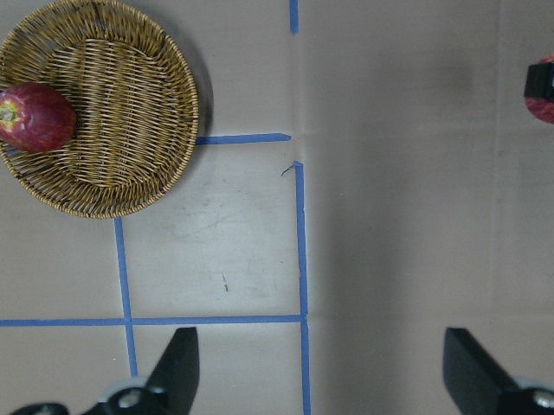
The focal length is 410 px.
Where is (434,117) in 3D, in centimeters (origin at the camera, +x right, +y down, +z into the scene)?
(17.8, -10.7, 47.9)

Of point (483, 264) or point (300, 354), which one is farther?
point (300, 354)

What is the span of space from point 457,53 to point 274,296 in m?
0.369

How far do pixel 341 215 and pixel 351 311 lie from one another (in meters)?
0.128

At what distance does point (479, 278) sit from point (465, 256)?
0.117ft

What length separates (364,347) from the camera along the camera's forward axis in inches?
20.99

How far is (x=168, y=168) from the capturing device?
19.21 inches

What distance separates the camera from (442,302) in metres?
0.517

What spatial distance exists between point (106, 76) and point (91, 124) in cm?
6.2

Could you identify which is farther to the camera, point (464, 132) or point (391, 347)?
point (391, 347)

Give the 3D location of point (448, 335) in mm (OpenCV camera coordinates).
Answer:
(57, 45, 141)

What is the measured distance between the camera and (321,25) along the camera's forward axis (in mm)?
468

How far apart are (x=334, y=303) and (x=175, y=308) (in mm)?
211

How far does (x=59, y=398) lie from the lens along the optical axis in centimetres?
57.0

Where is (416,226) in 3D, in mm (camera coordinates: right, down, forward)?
(164, 25, 503)

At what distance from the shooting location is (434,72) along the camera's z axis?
1.543 ft

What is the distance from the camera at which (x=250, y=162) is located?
49.9cm

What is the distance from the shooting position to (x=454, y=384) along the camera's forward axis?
0.134 meters

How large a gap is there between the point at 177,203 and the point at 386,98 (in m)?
0.287

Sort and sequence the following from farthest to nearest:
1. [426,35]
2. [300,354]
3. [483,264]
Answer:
[300,354], [483,264], [426,35]

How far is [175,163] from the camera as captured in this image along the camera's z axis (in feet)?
1.567

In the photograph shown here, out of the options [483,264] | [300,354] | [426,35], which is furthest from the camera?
[300,354]
